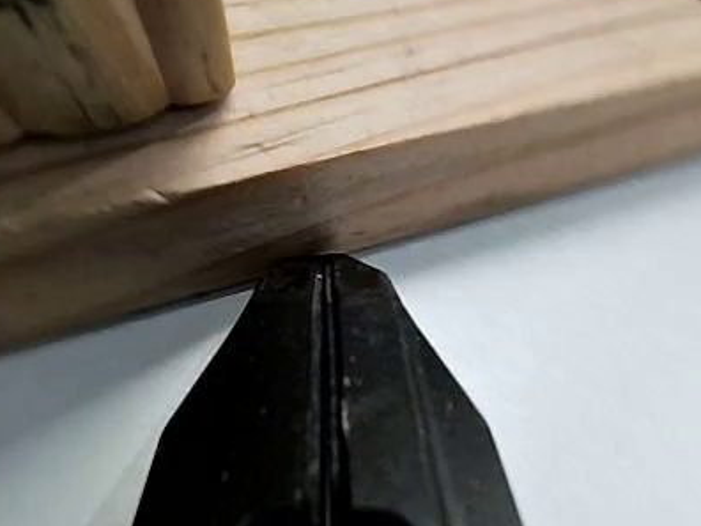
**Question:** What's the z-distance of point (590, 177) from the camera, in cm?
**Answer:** 11.7

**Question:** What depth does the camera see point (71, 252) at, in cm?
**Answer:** 7.1

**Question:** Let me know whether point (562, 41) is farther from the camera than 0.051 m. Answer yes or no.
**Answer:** Yes

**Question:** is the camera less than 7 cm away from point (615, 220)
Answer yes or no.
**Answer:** No

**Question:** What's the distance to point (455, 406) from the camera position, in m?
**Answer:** 0.063

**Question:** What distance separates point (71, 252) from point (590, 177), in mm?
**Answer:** 101

